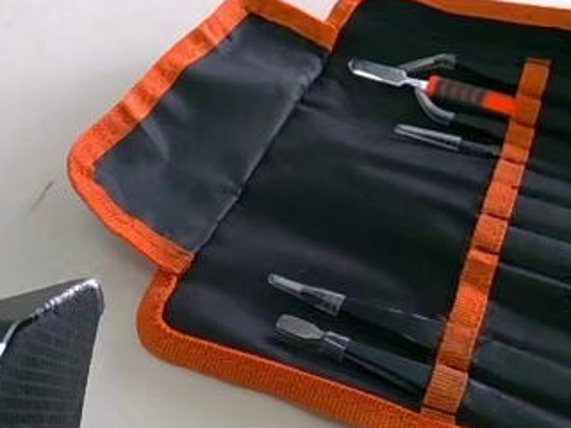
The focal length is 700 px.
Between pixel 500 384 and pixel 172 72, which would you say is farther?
pixel 172 72

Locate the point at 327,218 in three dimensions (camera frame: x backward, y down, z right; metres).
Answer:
(-0.237, 0.002, 0.014)

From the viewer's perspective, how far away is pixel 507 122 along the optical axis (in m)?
0.28

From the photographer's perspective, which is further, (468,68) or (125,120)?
(468,68)

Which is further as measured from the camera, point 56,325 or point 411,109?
point 411,109

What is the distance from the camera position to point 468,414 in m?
0.19

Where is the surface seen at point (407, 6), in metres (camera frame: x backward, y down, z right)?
(-0.313, -0.091, 0.054)

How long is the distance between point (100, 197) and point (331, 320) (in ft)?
0.27

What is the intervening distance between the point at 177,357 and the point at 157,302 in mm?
20

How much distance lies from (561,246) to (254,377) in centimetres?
10.9

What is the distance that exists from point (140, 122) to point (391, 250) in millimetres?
99

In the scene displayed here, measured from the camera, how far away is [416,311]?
213mm

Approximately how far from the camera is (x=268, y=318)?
0.21 metres

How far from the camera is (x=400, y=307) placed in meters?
0.21

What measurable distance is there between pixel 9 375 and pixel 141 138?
186mm

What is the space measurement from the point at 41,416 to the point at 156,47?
0.25 meters

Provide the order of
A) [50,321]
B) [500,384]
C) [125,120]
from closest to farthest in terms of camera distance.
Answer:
[50,321] < [500,384] < [125,120]

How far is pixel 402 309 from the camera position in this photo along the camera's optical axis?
0.699ft

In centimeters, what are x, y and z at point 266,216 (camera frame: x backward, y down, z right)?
(-23.8, 0.1, -0.7)

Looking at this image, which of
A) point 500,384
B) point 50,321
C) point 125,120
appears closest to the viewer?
point 50,321

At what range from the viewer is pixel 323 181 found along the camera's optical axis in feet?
0.81

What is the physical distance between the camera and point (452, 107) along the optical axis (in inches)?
11.22

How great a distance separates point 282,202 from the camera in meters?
0.24
